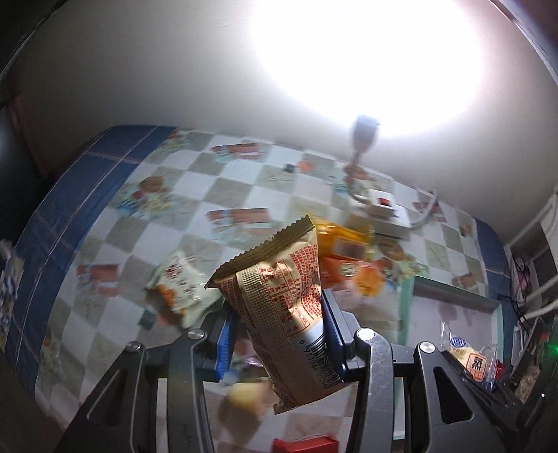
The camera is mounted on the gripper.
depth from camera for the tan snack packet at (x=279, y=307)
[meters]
Around 0.088 m
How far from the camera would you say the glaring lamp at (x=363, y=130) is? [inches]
Around 8.2 in
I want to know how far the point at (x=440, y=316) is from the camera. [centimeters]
Around 25.3 cm
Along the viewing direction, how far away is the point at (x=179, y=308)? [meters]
Around 0.214 m
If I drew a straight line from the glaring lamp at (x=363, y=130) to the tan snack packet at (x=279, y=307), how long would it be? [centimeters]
Around 21.6 cm
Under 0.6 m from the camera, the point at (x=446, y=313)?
Yes
